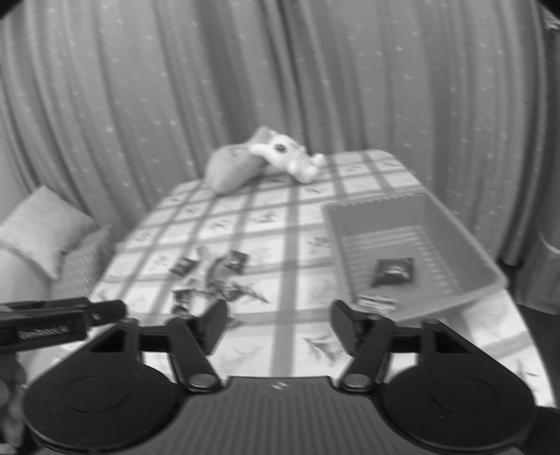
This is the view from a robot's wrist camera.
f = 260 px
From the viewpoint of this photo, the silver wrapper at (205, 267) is 45.6 centimeters away.
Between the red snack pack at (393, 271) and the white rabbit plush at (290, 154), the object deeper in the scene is the white rabbit plush.
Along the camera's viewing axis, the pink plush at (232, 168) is 68.1 centimeters out.
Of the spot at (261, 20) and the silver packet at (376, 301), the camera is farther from the spot at (261, 20).
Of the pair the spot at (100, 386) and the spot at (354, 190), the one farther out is the spot at (354, 190).
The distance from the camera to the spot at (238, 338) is 33.9 centimeters.
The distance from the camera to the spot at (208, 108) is 83.3 centimeters.
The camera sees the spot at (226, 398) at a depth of 5.1 centimeters.
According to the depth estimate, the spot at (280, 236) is 51.9 centimeters from the camera.
